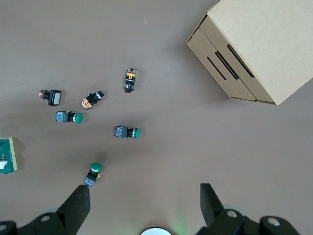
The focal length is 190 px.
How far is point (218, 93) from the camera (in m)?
0.645
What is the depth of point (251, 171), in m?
0.694
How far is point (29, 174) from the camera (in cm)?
68.0
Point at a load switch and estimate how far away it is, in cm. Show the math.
Location: (7, 156)
Opposite edges: (8, 137), (8, 173)
Span in pixels = 173 - 137 = 36 px
Physical span: about 12.5 cm
Distance = focal length * physical span / span in pixels = 190 * 12.5 / 36 = 66.0 cm
